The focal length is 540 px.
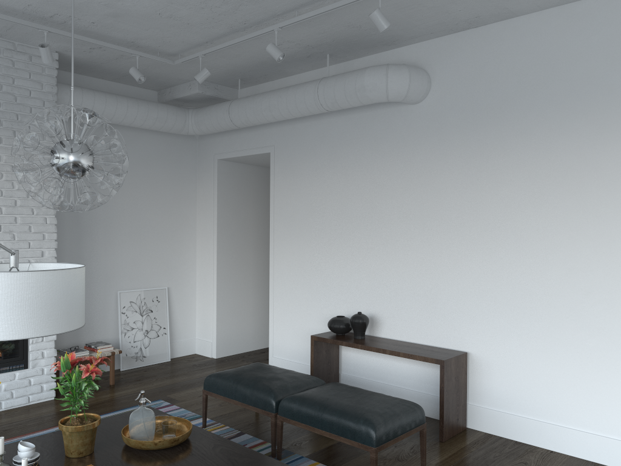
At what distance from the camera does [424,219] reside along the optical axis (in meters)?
4.64

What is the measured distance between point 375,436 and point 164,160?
447 centimetres

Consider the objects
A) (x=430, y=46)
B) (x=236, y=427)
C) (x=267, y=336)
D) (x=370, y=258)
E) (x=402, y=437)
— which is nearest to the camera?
(x=402, y=437)

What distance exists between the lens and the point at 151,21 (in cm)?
424

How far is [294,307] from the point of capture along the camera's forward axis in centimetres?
569

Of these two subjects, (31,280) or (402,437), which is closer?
(31,280)

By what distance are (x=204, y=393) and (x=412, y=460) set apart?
1.67 metres

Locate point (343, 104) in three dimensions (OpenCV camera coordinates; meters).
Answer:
(0.29, -1.15, 4.78)

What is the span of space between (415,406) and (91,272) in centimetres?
390

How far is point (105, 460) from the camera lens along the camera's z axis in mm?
2753

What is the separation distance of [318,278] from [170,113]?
2496 millimetres

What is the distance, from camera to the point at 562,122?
3.87 m

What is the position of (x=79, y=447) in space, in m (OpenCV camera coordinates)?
(-1.19, 1.11, 2.78)

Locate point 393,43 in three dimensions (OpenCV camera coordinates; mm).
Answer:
(731, -1655, 4712)

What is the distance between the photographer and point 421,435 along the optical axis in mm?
3574

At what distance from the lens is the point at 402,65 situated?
4491 mm

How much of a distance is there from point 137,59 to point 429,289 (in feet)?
10.8

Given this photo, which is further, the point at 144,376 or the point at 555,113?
the point at 144,376

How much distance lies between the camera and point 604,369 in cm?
369

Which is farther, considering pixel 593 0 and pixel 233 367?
pixel 233 367

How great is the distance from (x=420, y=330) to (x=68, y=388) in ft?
9.53

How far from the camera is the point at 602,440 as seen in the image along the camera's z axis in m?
3.68

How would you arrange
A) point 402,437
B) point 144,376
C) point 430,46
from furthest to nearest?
1. point 144,376
2. point 430,46
3. point 402,437
